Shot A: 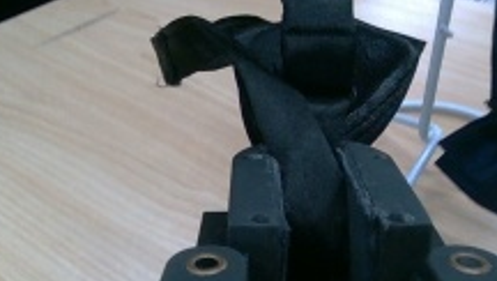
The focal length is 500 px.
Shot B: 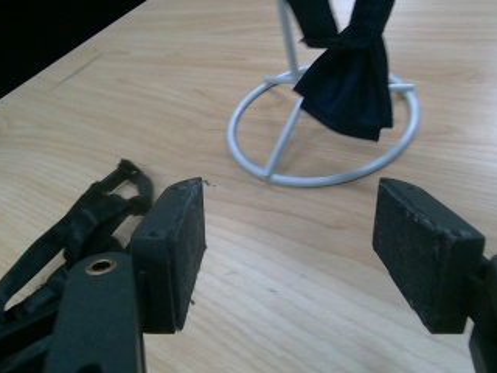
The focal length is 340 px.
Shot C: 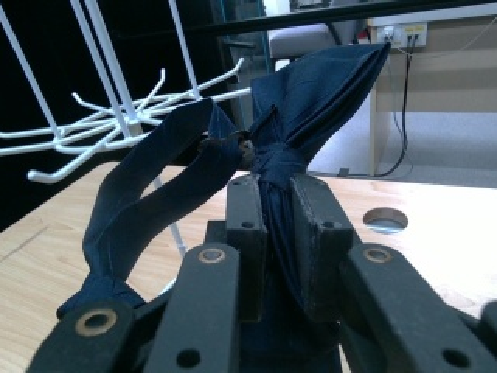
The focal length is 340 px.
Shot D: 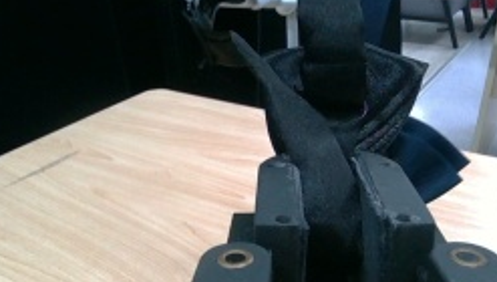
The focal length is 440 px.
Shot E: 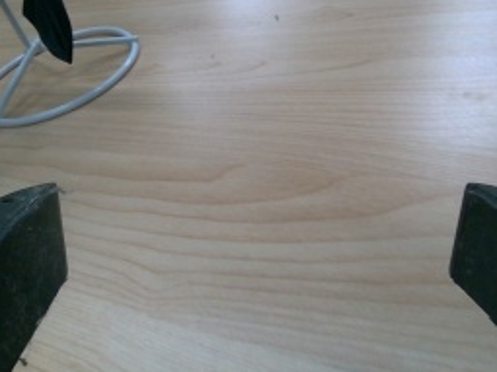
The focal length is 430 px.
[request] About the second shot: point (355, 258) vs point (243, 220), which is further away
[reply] Point (243, 220), by depth.
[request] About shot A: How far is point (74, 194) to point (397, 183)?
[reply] roughly 9.4 in
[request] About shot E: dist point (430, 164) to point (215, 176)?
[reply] Estimated: 3.8 in.
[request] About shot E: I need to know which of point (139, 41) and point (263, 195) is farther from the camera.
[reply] Point (139, 41) is further away.
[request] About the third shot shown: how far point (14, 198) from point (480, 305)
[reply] Estimated: 53.0 in.
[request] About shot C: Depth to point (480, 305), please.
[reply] 11.2 in or so.
